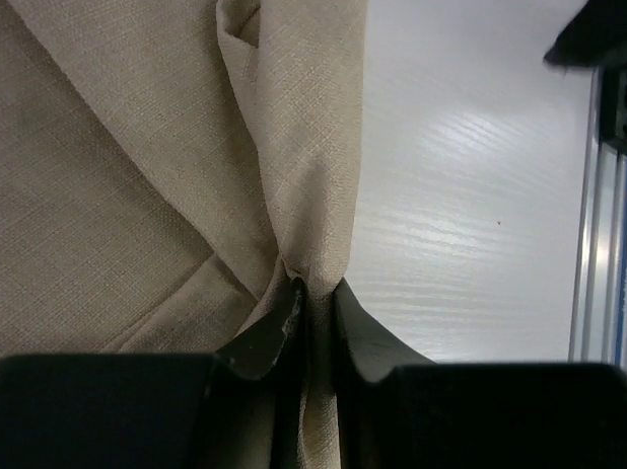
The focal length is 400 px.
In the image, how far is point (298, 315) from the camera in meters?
0.114

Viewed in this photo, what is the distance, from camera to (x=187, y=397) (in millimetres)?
34

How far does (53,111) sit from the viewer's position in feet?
0.384

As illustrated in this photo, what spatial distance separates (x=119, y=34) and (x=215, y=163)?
0.168ft

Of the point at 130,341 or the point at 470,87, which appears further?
the point at 470,87

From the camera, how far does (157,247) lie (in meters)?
0.136

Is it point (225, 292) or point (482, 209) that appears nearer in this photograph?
point (225, 292)

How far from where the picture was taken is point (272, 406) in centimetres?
5.9

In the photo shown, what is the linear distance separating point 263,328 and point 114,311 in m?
0.055

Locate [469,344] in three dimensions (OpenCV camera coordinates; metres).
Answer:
(0.084, 0.059, 0.211)

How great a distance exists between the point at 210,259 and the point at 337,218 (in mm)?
50

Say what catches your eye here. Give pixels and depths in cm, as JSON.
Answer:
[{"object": "napkin", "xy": [112, 194], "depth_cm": 12.5}]

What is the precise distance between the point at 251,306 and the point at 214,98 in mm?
79

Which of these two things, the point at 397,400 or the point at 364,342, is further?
the point at 364,342

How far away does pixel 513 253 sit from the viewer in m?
0.232

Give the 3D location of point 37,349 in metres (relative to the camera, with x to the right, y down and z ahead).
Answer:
(-0.078, 0.033, 0.112)

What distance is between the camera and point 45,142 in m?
0.115

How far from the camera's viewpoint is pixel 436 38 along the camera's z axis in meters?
0.199
